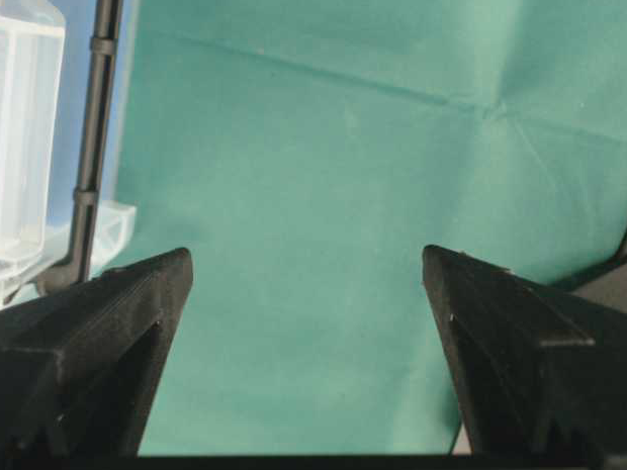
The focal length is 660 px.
In the real scene, pixel (581, 388) and pixel (532, 310) are separated by 0.024 m, point to point.
The depth of pixel (159, 284) is 0.133 m.
Pixel (581, 388) has a depth from the camera of 0.085 m.
